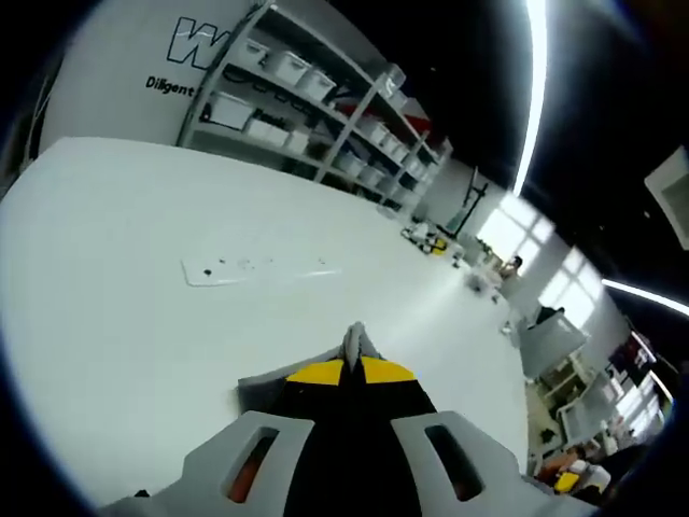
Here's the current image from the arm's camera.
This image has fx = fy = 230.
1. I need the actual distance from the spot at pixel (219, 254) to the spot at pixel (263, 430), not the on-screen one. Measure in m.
About 0.290m, straight-line.
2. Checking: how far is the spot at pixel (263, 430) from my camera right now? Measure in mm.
55mm or so.
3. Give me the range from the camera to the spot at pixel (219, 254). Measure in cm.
It's about 29.1cm away.
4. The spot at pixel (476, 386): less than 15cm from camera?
No.
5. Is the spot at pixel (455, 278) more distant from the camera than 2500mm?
No.
